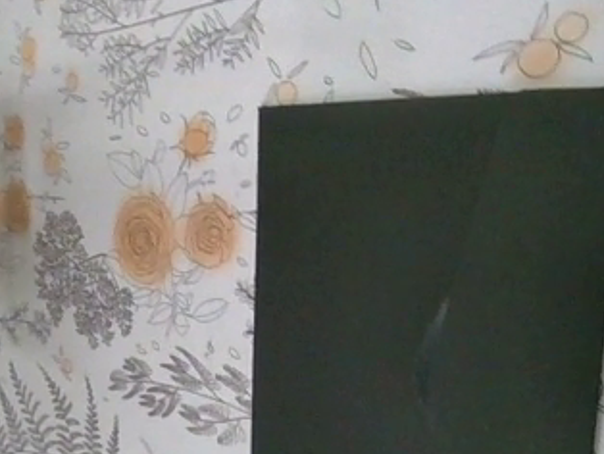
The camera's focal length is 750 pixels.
What's the distance to point (45, 112) from the camera position? -> I'd say 370 millimeters.
what depth is point (66, 214) at -> It's 362 millimeters away.
Quick one: depth of point (366, 266)? -> It's about 253 millimeters away.
distance camera point (416, 64) -> Close to 242 millimeters.
Is point (579, 310) farther from the camera than point (233, 287), or is it the other way around? -> That would be point (233, 287).
Give the 3D distance separating point (416, 64) and point (45, 112). -> Best guess: 208 millimeters.
